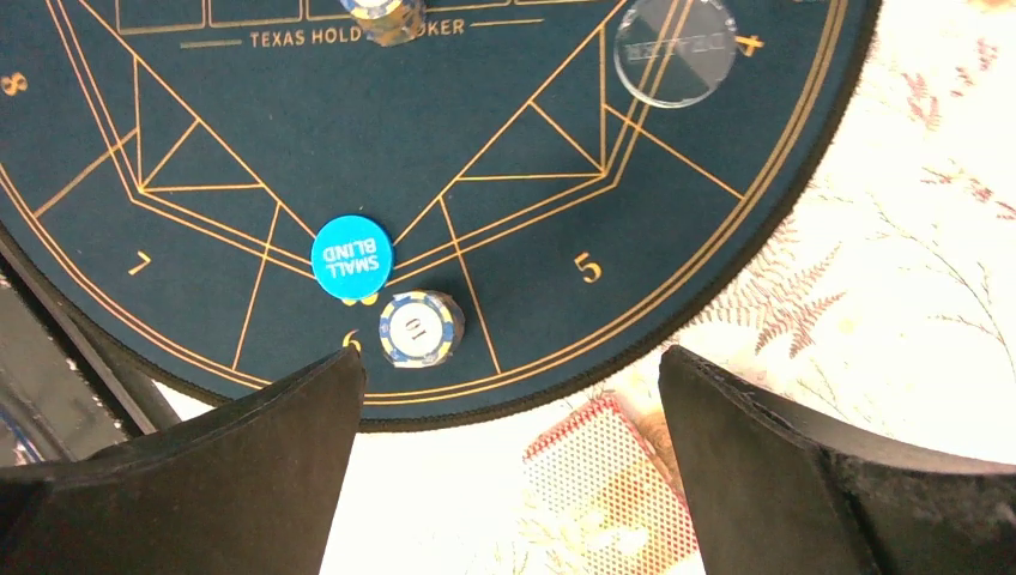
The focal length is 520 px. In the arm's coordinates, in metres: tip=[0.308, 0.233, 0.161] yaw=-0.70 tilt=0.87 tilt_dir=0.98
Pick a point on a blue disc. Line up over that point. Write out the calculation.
Blue disc: pixel (350, 252)
Spot straight below the gripper: (546, 322)
Offset right in the picture ≈ -0.114 m
Offset up in the picture ≈ 0.041 m
Picture right, in the arm's axes = (cos(yaw), sin(yaw)) = (cos(-0.70), sin(-0.70)) = (0.765, -0.644)
Picture up, in the arm's axes = (-sin(yaw), cos(yaw)) = (0.644, 0.765)
Move = offset right * picture right + offset up * picture up = -0.114 * (0.765, -0.644) + 0.041 * (0.644, 0.765) = (-0.061, 0.105) m
Goal = tip + move = (0.308, 0.233) + (-0.061, 0.105) = (0.247, 0.338) m
Distance to move = sqrt((-0.061)^2 + 0.105^2) = 0.121 m
Lined up to begin with (within 0.02 m)? 0.121 >= 0.02, so no
